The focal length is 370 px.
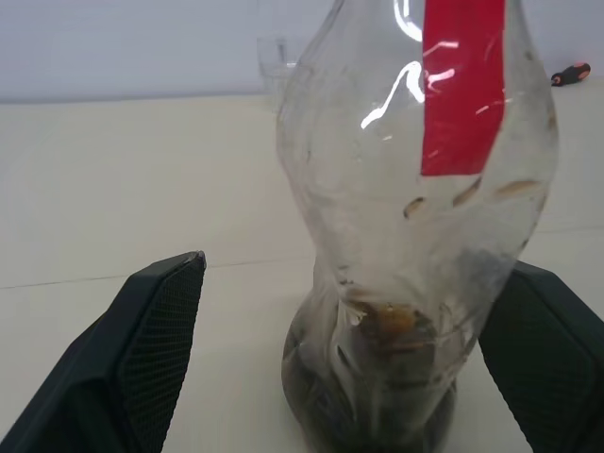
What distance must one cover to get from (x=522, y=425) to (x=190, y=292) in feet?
0.254

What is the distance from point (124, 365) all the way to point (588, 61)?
2.239 ft

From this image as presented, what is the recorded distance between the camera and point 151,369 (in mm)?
66

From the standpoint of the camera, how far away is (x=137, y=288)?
2.86 inches

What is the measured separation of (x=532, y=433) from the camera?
7.2 cm

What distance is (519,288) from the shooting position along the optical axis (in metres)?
0.076

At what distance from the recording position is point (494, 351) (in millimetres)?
82

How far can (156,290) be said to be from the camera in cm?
7.3

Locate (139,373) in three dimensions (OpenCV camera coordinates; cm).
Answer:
(-2.7, 2.4, 6.2)

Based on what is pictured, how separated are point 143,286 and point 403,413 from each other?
0.213 feet

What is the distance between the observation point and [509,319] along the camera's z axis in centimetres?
7.8

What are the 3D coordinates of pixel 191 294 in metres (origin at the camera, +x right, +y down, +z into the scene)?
(-0.027, 0.016, 0.089)

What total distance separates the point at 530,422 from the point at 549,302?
0.081 feet

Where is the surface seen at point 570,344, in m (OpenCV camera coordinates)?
(0.047, 0.020, 0.063)

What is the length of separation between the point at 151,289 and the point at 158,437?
0.027 meters

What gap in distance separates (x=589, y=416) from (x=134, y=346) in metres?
0.076

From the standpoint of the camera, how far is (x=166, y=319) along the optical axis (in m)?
0.074

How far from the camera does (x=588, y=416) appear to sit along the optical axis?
60 millimetres
